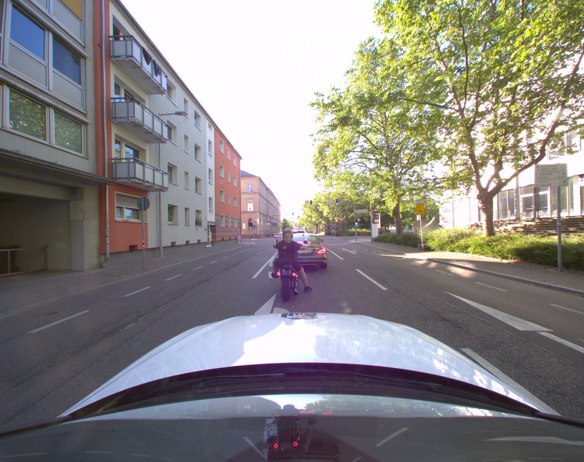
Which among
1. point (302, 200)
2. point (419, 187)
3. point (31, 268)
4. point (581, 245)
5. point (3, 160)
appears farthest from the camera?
point (302, 200)

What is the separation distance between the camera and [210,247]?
69.3 feet

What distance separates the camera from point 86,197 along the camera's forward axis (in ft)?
29.4

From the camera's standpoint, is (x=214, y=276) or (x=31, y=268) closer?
(x=214, y=276)

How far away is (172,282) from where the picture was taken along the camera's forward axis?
283 inches

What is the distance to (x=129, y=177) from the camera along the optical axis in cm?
999

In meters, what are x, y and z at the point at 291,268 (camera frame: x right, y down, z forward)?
(-0.11, 0.83, 4.79)

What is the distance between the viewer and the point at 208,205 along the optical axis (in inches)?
812

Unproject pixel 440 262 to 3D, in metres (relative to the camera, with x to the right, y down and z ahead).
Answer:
(6.83, 1.54, 10.37)

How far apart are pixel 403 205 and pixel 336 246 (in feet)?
26.1

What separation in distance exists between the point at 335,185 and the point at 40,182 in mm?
24250

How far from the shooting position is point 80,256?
8.88 m

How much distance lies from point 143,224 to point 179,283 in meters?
7.06

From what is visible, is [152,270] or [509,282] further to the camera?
[152,270]

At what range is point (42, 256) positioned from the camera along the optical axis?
907 centimetres

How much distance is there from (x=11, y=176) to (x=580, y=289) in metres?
16.5

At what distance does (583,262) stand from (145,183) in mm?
17049

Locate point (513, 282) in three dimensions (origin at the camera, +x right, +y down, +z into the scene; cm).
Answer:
(642, 153, 644)

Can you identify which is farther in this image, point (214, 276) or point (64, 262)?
point (64, 262)

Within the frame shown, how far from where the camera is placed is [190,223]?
17128 millimetres

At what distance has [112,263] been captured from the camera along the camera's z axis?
1017 cm

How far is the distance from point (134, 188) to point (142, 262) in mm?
3825

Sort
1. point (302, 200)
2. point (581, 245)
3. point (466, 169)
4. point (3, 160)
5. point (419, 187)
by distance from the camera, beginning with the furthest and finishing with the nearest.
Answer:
1. point (302, 200)
2. point (419, 187)
3. point (466, 169)
4. point (581, 245)
5. point (3, 160)
